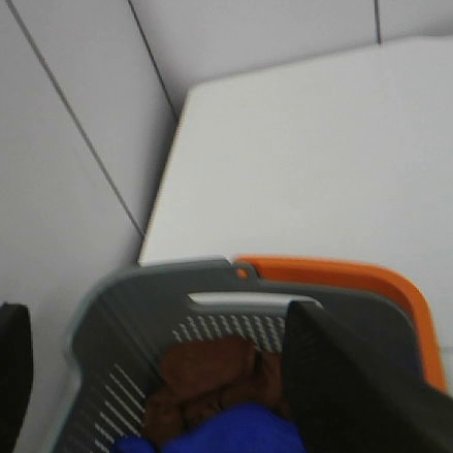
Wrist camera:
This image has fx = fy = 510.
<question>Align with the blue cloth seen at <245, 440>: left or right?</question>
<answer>Hmm, right.</answer>
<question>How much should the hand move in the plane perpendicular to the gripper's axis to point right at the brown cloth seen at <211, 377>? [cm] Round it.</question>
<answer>Move the gripper 5 cm right and 23 cm down.</answer>
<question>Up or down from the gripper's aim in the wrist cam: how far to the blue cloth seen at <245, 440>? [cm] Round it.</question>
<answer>Should be 26 cm down.</answer>
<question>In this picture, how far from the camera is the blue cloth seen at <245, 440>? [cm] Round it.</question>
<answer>I'd say 43 cm.</answer>
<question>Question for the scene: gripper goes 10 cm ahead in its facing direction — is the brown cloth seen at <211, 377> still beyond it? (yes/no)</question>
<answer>Yes</answer>
